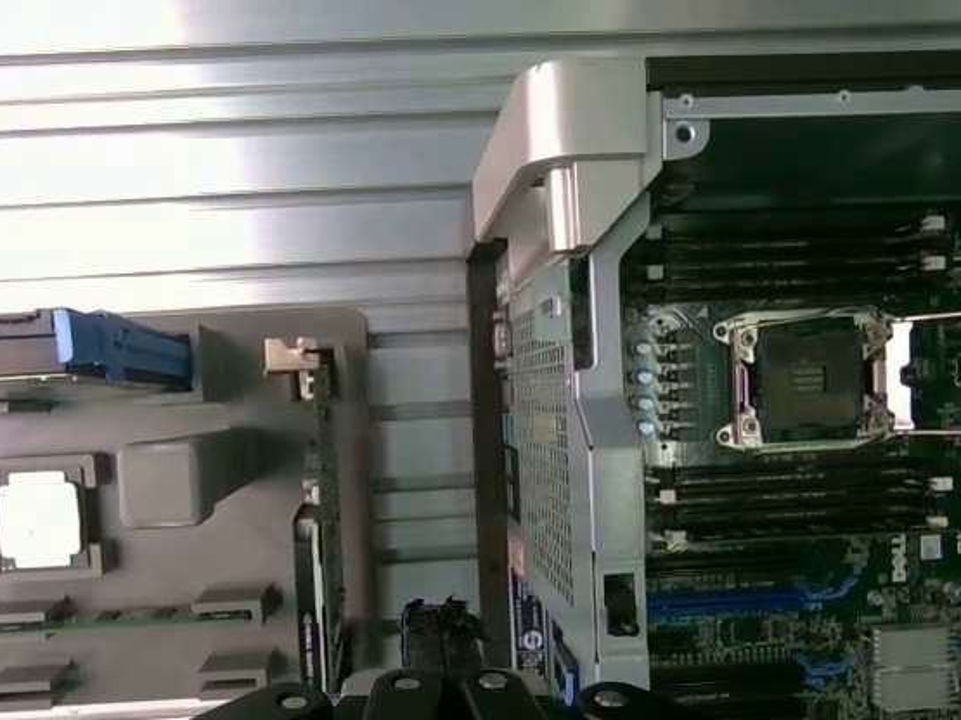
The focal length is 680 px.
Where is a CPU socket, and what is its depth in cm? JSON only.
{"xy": [809, 381], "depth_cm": 36.0}
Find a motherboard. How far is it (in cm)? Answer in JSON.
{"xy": [793, 350], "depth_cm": 35.9}
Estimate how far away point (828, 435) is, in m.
0.362
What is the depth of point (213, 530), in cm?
36.9
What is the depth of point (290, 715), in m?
0.096
